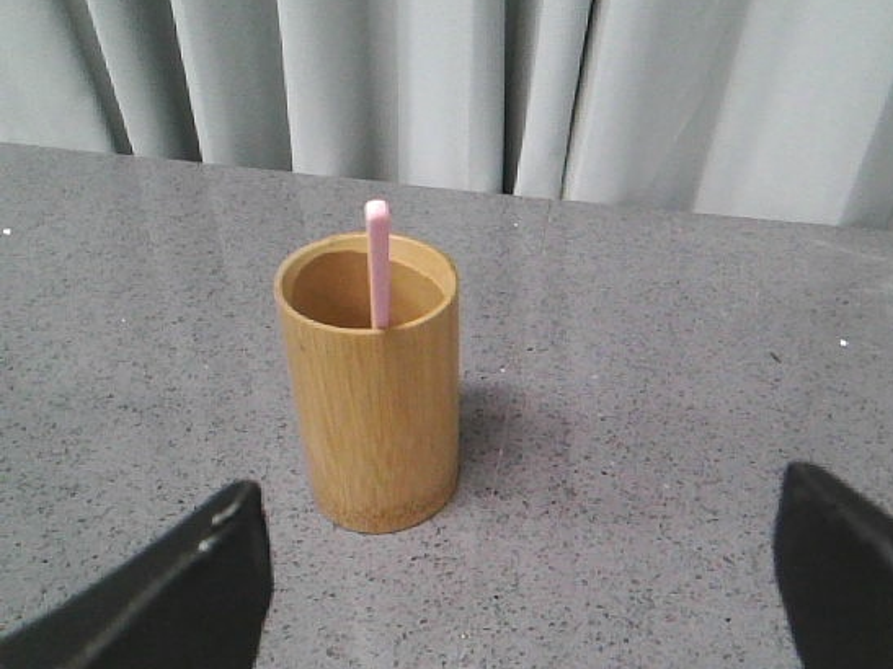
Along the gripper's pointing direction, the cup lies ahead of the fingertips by 212 millimeters.
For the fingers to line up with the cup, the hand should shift 65 millimeters left.
